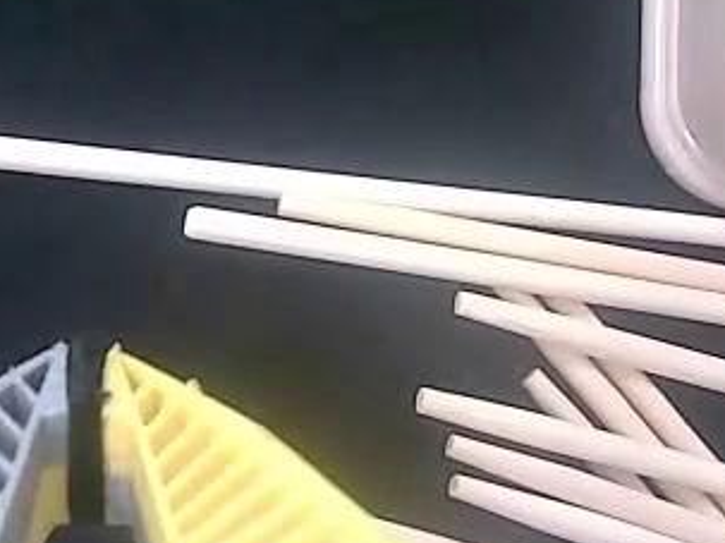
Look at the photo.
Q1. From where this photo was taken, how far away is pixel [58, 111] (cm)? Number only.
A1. 19.2

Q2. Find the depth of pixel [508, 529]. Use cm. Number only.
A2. 19.3

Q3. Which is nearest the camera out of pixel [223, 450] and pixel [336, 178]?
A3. pixel [223, 450]

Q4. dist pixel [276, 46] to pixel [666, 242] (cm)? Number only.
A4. 8.3

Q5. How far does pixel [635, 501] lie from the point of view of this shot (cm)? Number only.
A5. 19.8

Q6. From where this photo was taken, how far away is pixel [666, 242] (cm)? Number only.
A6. 21.7

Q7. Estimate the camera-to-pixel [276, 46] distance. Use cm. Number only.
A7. 20.7

